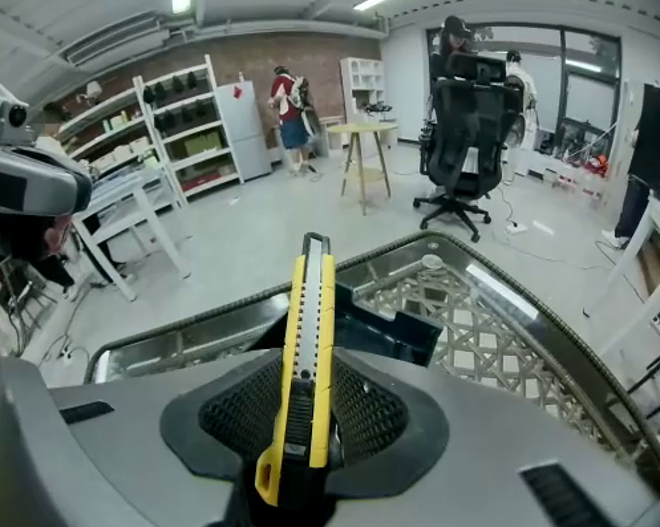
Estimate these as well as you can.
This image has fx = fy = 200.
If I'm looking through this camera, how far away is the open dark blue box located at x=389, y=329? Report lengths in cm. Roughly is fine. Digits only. 19
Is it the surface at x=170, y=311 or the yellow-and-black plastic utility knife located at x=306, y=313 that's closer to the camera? yellow-and-black plastic utility knife located at x=306, y=313
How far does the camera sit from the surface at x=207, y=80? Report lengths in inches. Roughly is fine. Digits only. 73
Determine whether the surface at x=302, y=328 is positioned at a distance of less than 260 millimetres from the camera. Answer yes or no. yes
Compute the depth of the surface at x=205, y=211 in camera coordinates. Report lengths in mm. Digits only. 2167
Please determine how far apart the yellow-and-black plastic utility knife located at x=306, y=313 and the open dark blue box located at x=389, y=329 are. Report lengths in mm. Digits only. 114
